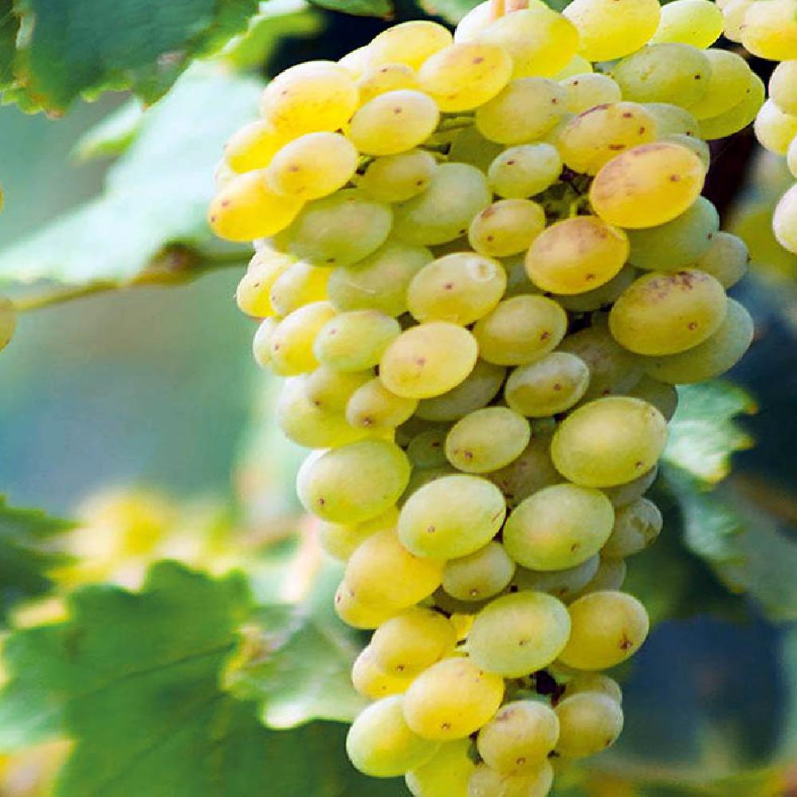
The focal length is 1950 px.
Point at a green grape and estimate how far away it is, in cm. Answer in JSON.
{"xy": [668, 312], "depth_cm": 36.8}
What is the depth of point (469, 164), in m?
0.38
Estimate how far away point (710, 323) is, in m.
0.37
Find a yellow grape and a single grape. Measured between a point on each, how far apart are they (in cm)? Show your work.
Yellow grape: at (647, 186), depth ≈ 35.8 cm
Single grape: at (519, 634), depth ≈ 36.3 cm
Gap in the image plane ≈ 8.6 cm
Depth gap = 36.3 - 35.8 = 0.5 cm
Distance = sqrt(gap in the image plane^2 + depth gap^2) = sqrt(8.6^2 + 0.5^2) = 8.6 cm
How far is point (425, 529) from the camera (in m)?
0.36
